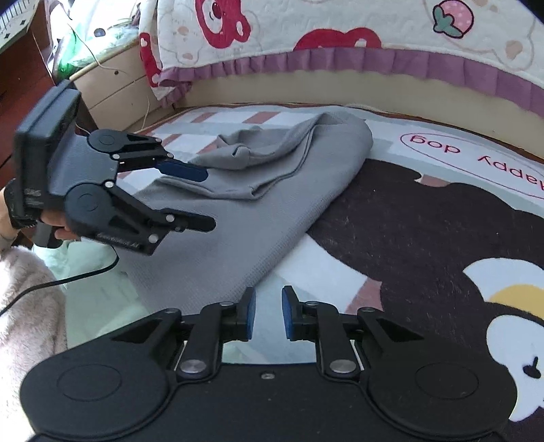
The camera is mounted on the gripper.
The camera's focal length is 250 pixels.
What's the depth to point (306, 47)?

40.3 centimetres

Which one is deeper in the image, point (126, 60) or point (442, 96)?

point (126, 60)

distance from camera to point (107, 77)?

69.3 centimetres

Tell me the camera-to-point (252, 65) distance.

52.8 centimetres

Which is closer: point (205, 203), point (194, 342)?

point (194, 342)

